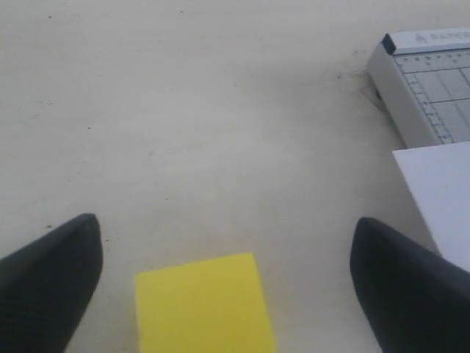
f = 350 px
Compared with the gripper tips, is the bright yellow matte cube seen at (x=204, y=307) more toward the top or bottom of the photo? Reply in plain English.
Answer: The bright yellow matte cube seen at (x=204, y=307) is nearer the bottom of the photo than the gripper tips.
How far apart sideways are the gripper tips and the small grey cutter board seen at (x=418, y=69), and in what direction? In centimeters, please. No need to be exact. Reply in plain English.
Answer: From here, 16 centimeters to the right.
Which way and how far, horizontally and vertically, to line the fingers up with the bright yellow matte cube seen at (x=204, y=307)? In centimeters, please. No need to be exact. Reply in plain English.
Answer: That's 1 centimeter to the left and 6 centimeters down.
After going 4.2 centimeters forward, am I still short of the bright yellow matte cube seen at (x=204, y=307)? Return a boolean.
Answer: false
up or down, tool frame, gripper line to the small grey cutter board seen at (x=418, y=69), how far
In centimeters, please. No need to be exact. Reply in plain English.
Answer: Jog 4 centimeters up.
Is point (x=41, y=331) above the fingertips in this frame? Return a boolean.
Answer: False.
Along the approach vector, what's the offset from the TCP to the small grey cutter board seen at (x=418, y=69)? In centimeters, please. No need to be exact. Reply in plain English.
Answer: Approx. 19 centimeters.
